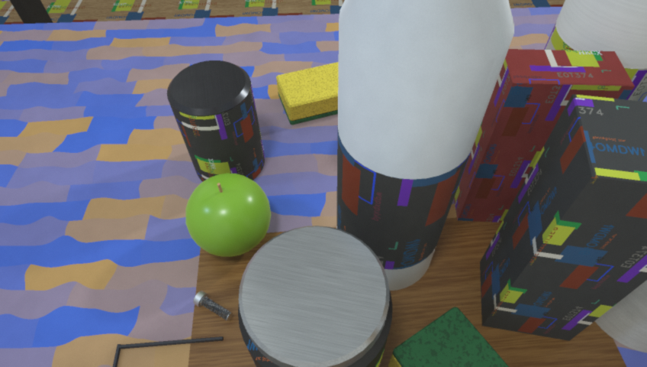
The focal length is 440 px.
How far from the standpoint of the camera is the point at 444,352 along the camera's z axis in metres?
0.31

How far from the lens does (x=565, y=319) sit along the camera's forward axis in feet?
1.06

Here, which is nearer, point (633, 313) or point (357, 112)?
point (357, 112)

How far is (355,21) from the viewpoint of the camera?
8.21 inches

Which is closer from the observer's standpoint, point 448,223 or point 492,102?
point 492,102

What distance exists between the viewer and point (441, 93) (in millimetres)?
207

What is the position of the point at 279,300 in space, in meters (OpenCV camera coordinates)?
(-0.022, 0.059, 0.223)

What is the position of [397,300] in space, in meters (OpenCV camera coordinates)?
(0.064, 0.100, 0.375)

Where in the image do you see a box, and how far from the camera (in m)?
(529,121), 0.317 m

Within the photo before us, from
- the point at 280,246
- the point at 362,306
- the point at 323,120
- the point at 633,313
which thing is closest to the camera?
the point at 362,306

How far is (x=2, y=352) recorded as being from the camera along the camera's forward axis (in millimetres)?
354

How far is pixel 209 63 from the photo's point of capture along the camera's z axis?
15.88 inches

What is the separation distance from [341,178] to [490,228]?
190 mm

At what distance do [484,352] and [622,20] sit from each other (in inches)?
9.70

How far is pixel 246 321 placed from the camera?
0.712ft

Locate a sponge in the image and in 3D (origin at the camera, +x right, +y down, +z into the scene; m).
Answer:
(309, 92), at (-0.016, -0.103, 0.497)

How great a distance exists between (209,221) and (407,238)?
0.522ft

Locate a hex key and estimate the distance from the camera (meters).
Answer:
(162, 343), 0.352 meters

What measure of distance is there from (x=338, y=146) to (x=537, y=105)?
0.14 metres

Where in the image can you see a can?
[217,118]

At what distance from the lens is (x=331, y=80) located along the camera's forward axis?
0.51 meters
